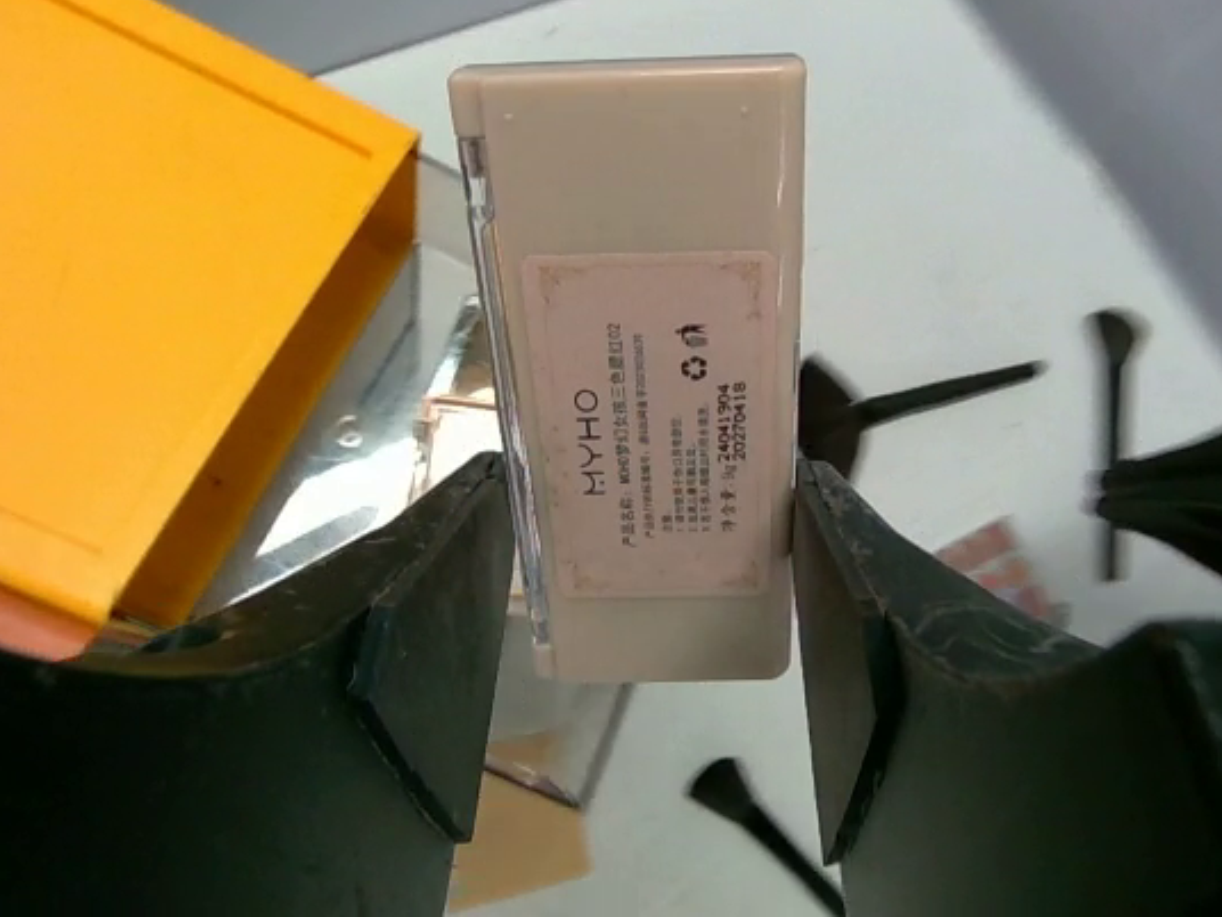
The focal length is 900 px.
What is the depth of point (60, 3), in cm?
26.1
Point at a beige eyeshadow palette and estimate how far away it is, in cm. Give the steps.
Position in the image: (637, 233)
Edges: (494, 381), (800, 369)
Apparent size = sqrt((800 - 494)**2 + (381 - 369)**2) = 306 px
Actual size ~ 4.4 cm
Depth = focal length * actual size / apparent size = 900 * 4.4 / 306 = 12.9 cm
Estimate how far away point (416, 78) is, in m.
0.550
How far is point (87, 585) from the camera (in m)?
0.215
